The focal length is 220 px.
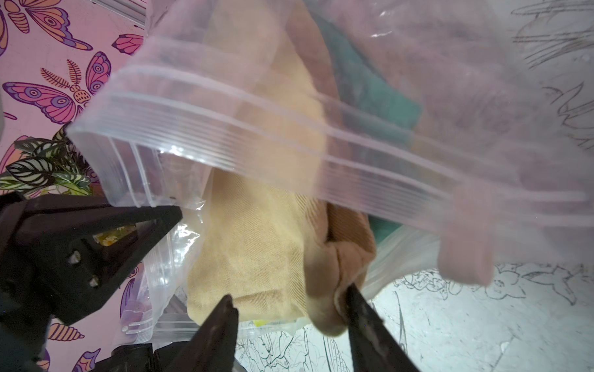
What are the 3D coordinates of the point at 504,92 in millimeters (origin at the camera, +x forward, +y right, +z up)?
(139, 128, 54)

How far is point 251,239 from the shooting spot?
0.166 metres

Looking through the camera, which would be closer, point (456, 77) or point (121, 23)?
point (456, 77)

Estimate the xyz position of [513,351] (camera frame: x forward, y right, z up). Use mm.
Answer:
(131, 123, -88)

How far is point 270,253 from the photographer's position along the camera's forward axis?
15.7cm

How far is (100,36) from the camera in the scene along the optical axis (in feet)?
1.859

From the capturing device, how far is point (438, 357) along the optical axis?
0.509 ft

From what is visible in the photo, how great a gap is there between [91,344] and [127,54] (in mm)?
726

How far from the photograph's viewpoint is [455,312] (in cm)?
15.0

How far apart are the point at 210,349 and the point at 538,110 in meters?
0.195

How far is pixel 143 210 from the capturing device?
15.1 cm

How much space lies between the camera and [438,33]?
16.4cm

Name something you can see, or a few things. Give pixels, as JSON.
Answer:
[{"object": "ribbed zip strip", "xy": [253, 125]}]

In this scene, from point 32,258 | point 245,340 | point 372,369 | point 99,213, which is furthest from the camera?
point 245,340

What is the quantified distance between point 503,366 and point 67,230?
261 mm

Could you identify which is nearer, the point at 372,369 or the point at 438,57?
the point at 372,369

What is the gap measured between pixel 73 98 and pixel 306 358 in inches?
29.10

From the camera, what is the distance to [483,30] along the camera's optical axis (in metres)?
0.147
